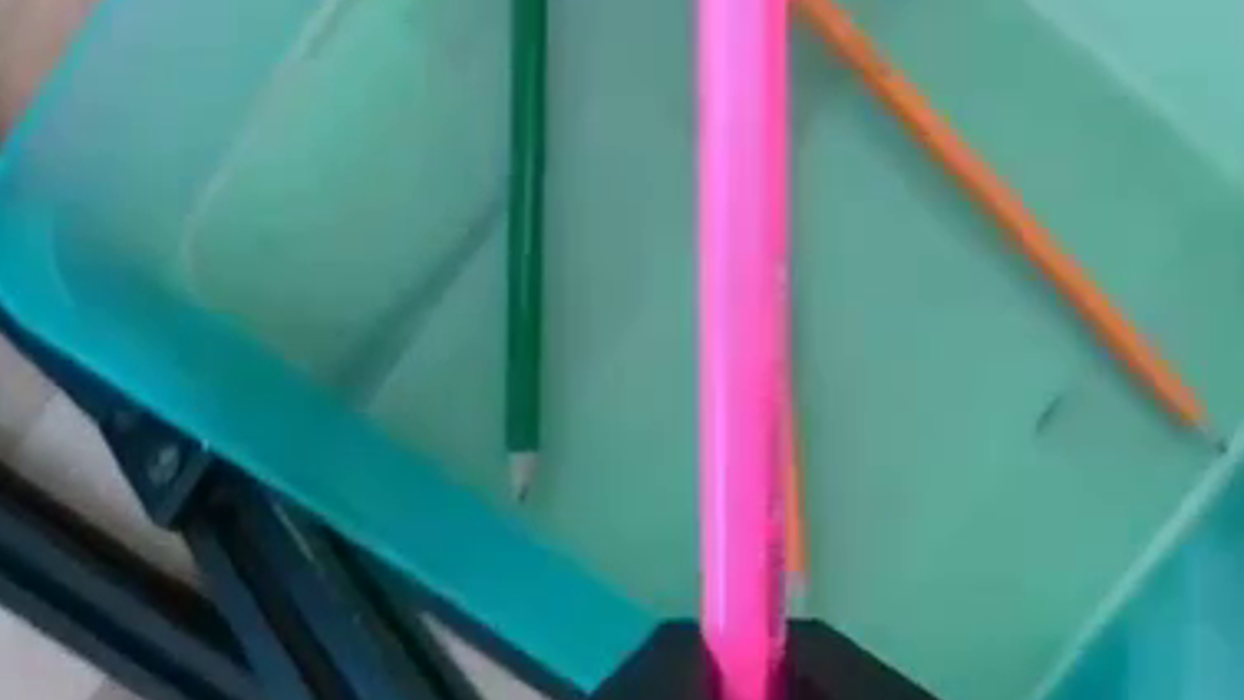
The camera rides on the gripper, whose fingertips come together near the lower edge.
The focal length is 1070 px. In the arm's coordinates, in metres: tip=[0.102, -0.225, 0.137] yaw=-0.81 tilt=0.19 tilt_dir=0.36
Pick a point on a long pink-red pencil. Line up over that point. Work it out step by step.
Long pink-red pencil: pixel (753, 625)
Where the gripper would land: (658, 458)
Gap right in the image ≈ -0.003 m
Gap up in the image ≈ 0.008 m, ignoring height (the point only appears below the landing spot because of the viewpoint)
Image right, in the arm's axes = (cos(yaw), sin(yaw)) = (cos(-0.81), sin(-0.81)) = (0.689, -0.724)
Image up, in the arm's axes = (-sin(yaw), cos(yaw)) = (0.724, 0.689)
Move = gap right * image right + gap up * image up = -0.003 * (0.689, -0.724) + 0.008 * (0.724, 0.689) = (0.004, 0.008) m
New position = tip + move = (0.102, -0.225) + (0.004, 0.008) = (0.106, -0.217) m
Length of the move = sqrt(0.004^2 + 0.008^2) = 0.009 m
Lined up before the move (within 0.02 m)? 0.009 < 0.02, so yes
